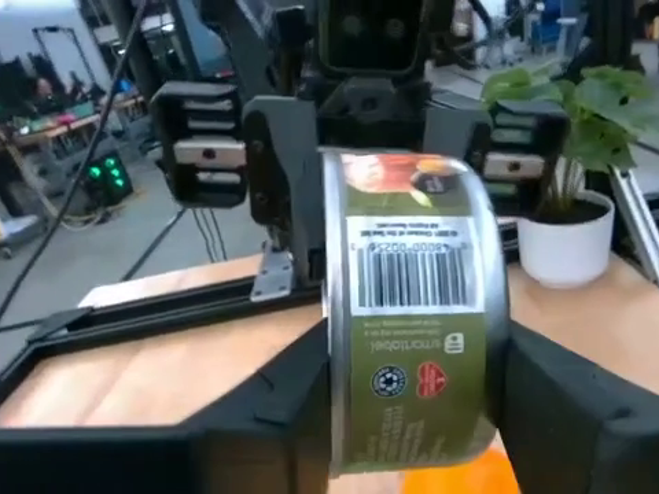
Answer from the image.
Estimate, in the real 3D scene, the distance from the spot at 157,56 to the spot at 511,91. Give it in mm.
Close to 779 millimeters.

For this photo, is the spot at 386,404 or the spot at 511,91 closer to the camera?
Going with the spot at 386,404.

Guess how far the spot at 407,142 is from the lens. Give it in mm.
It's roughly 207 millimeters from the lens.

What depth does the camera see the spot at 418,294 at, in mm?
Approximately 85 millimeters.

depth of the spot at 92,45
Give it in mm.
That's 4805 millimeters.

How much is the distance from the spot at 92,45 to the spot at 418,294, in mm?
approx 5716 millimeters

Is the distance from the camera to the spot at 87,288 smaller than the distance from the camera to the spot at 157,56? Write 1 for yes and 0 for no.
0

